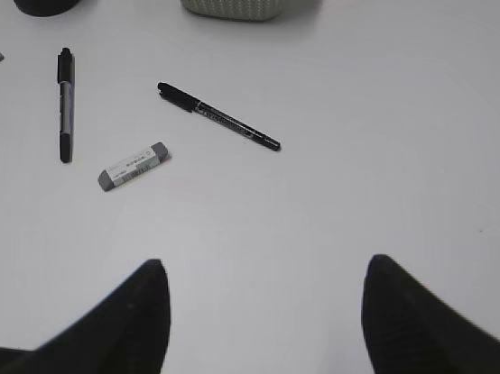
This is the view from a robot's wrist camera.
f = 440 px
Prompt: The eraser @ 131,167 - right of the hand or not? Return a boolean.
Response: false

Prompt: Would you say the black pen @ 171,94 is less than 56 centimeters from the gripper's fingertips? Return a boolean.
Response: true

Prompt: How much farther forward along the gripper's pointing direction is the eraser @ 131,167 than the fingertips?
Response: ~26.9 centimeters

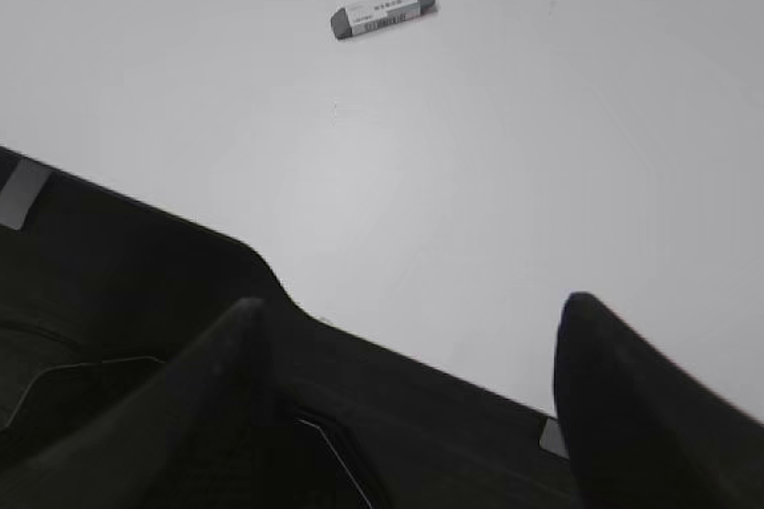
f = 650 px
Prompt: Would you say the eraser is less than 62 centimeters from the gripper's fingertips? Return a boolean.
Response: true

